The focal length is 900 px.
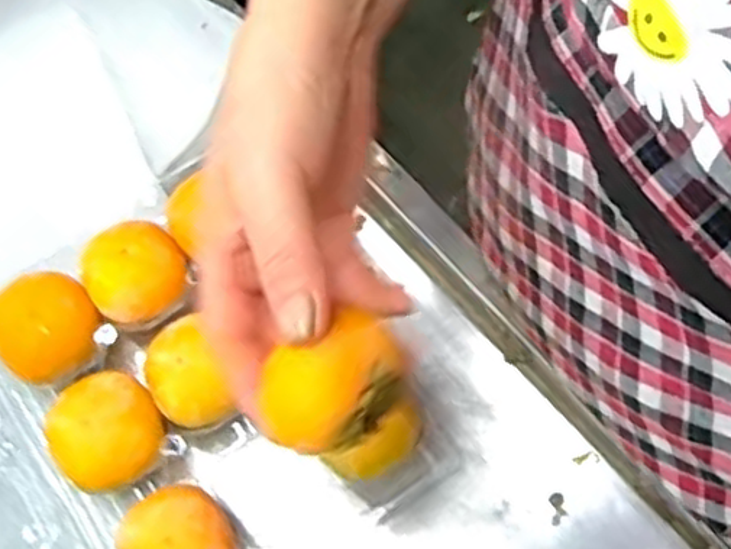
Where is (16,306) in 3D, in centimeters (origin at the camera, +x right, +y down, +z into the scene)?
(-17.8, 1.6, 46.0)

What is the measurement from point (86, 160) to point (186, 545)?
251mm

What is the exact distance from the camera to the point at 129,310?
0.460 metres

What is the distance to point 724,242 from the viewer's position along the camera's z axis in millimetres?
276

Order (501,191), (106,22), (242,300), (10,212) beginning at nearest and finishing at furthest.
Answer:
(242,300), (501,191), (10,212), (106,22)

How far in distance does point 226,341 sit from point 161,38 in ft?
0.948

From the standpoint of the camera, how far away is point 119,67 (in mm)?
568

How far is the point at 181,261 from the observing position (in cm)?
47.6

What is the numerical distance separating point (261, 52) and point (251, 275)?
0.264 ft

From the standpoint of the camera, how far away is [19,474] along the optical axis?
1.556ft

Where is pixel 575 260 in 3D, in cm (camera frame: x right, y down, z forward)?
(8.1, -0.5, 35.0)

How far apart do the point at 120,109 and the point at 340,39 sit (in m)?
0.266

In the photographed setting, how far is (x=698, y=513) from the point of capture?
0.370 m

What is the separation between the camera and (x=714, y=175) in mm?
202

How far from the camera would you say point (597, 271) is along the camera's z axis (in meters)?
0.340

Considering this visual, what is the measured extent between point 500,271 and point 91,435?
0.685 ft

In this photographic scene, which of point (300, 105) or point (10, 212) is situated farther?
point (10, 212)

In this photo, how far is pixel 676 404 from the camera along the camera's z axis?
339 millimetres

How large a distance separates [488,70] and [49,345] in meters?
0.253

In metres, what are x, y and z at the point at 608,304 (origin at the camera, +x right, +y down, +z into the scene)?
(0.093, 0.012, 0.344)

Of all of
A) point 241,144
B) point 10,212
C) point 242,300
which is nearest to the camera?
point 241,144

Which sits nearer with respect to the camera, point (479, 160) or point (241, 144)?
point (241, 144)

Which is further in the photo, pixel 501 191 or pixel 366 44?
pixel 501 191
